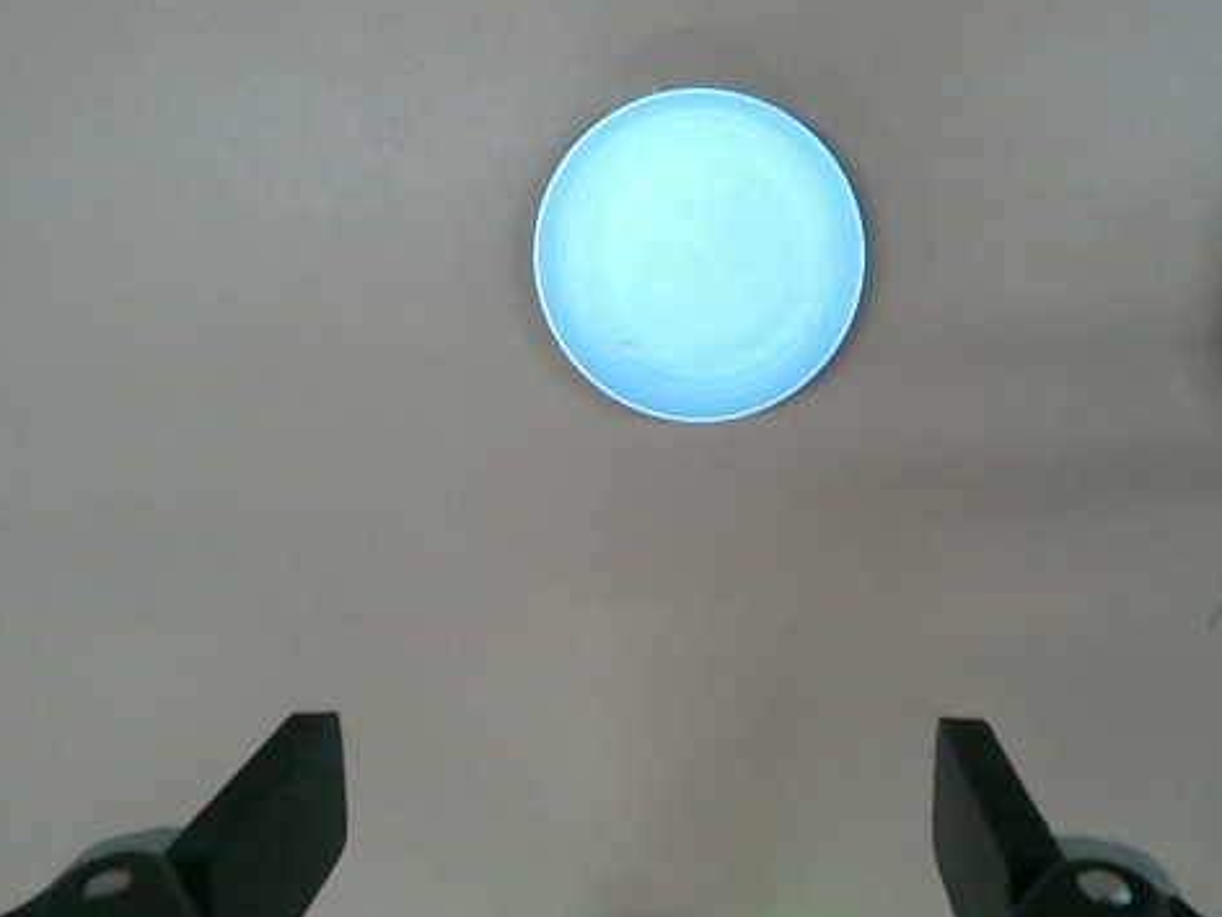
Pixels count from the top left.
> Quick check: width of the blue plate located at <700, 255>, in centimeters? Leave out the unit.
20.2
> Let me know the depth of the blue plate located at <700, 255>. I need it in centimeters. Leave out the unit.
62.3
